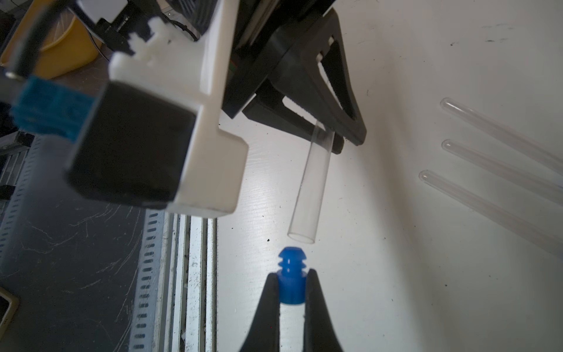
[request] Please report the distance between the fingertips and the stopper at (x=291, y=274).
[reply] Around 0.010 meters to the stopper at (x=291, y=274).
